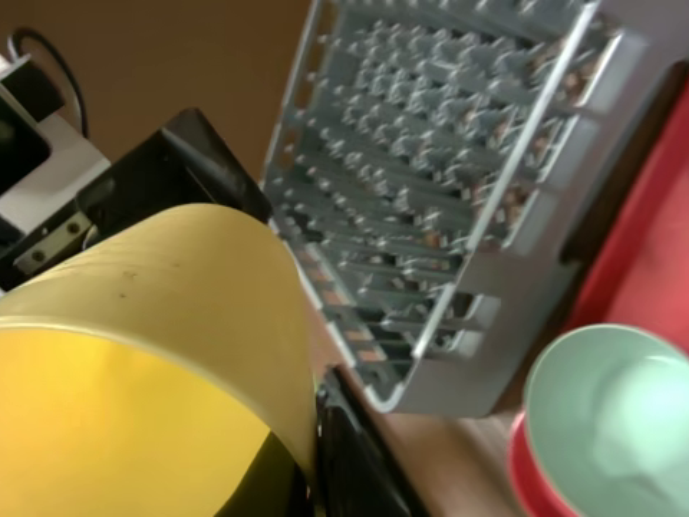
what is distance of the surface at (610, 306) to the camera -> The surface at (610, 306) sits about 33.8 cm away.
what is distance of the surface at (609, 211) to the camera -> The surface at (609, 211) sits about 33.9 cm away.
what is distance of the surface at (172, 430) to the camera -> The surface at (172, 430) sits about 12.4 cm away.
